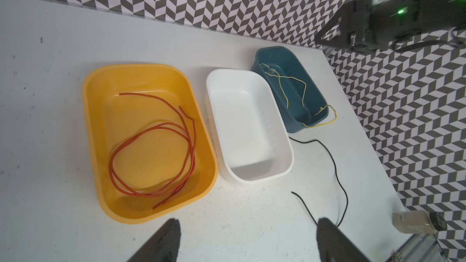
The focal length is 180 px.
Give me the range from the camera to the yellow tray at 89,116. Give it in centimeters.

26.7 centimeters.

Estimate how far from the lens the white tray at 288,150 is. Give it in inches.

16.8 inches.

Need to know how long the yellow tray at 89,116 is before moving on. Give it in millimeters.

262 millimeters.

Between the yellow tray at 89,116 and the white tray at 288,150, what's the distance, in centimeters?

37.7 centimeters.

